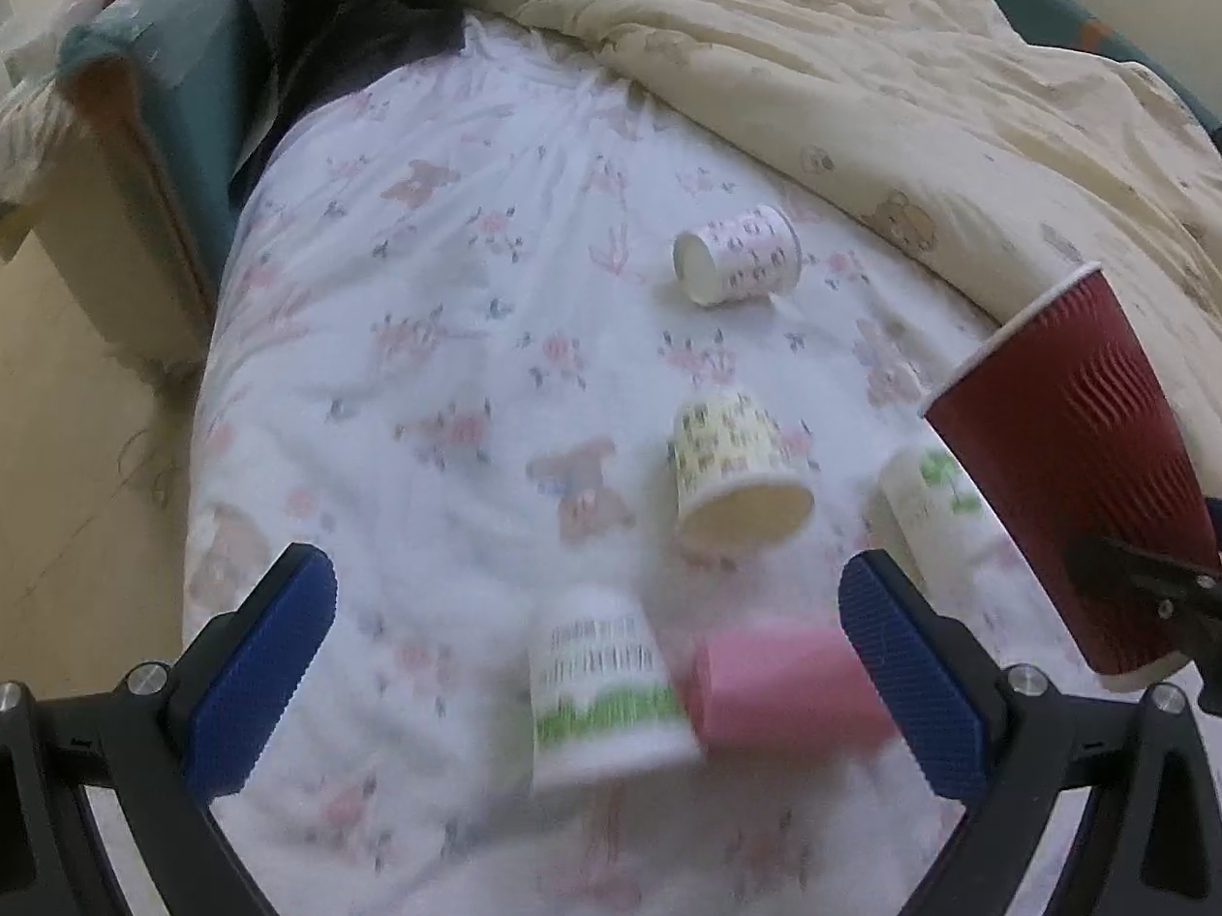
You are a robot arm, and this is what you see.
The cream patterned cup at (733, 473) is the target; the vertical direction the white pink-printed cup at (740, 255) needs to travel in the image is down.
Shifting the cream patterned cup at (733, 473) onto where the pink cylindrical cup at (786, 690) is means going, along the camera's axes, 0.02 m right, 0.09 m down and 0.05 m back.
In distance from the camera, the pink cylindrical cup at (786, 690) compared with the white pink-printed cup at (740, 255) is closer.
